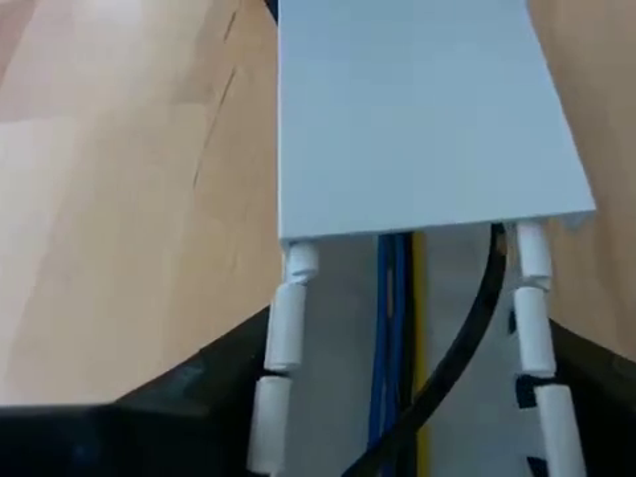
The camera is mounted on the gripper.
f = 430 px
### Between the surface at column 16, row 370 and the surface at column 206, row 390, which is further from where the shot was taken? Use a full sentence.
Ranking the surface at column 206, row 390 and the surface at column 16, row 370 by depth, the farther comes out as the surface at column 16, row 370.

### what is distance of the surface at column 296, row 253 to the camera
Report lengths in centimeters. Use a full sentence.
The camera is separated from the surface at column 296, row 253 by 7.8 cm.

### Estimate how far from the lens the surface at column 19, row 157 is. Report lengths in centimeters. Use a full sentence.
In this image, the depth of the surface at column 19, row 157 is roughly 17.4 cm.

